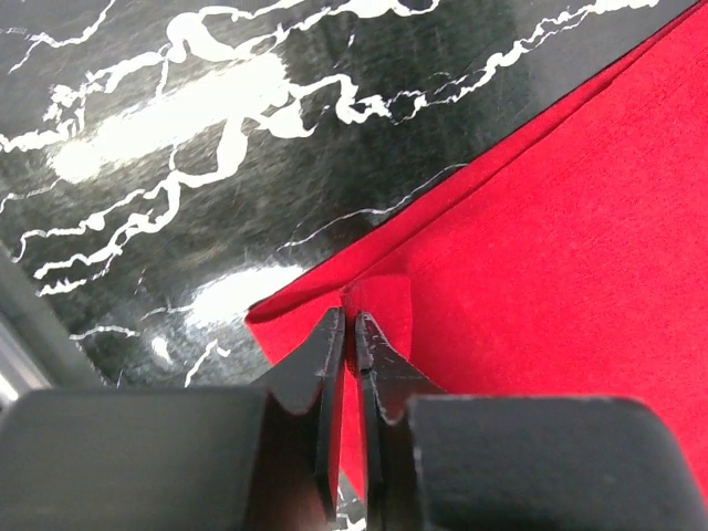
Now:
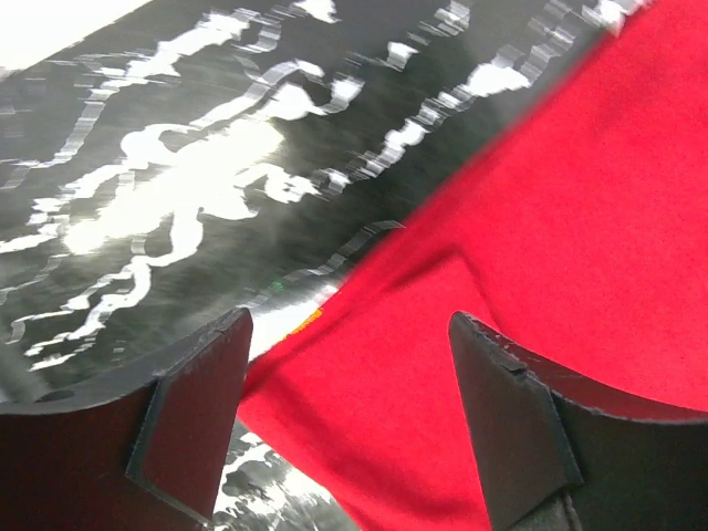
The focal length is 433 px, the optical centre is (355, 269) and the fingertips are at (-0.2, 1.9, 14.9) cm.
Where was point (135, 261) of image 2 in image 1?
[170, 178]
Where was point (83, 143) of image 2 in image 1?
[113, 20]
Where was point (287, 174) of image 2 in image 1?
[354, 86]
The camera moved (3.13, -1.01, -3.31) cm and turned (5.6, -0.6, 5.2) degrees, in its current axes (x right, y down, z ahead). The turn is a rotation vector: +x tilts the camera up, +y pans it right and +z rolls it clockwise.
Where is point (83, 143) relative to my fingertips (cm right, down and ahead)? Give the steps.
Same point in image 1: (113, 20)
Lens distortion: small
With the camera's turn undone = (113, 20) rotated by (-5.6, 0.6, -5.2) degrees = (111, 96)
Disparity in y = 96 - 143 = -47 px
Pixels from centre = 96 - 269 = -173 px
Depth = (focal length * move down - pixels from centre * move ahead) / disparity = (433 * (-1.01) - (-173) * (-3.31)) / (-47) = (-437.33 - 572.63) / (-47) = -1009.96 / (-47) = 21.5 cm
Right of the camera ≈ -13.7 cm
Down from the camera ≈ -6.4 cm
From the fingertips = (right, down, depth) - fingertips = (-13.7, -6.4, 21.5) - (-0.2, 1.9, 14.9) = (-13.5, -8.3, 6.6) cm
Would closing now pinch that exact spot? no
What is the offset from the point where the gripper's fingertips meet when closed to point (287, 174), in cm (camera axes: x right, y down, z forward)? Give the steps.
Same point in image 1: (354, 86)
Lens distortion: small
With the camera's turn undone = (354, 86) rotated by (-5.6, 0.6, -5.2) degrees = (344, 135)
Disparity in x = 344 - 287 = 57 px
Pixels from centre = 344 - 355 = -11 px
Depth = (focal length * move right - pixels from centre * move ahead) / disparity = (433 * 3.13 - (-11) * (-3.31)) / 57 = (1355.29 - 36.41) / 57 = 1318.88 / 57 = 23.1 cm
Right of the camera = (x - centre x) * depth / focal length = (287 - 355) * 23.1 / 433 = -3.6 cm
Down from the camera = (y - centre y) * depth / focal length = (174 - 269) * 23.1 / 433 = -5.1 cm
From the fingertips = (right, down, depth) - fingertips = (-3.6, -5.1, 23.1) - (-0.2, 1.9, 14.9) = (-3.4, -7.0, 8.2) cm
Would closing now pinch that exact spot? no
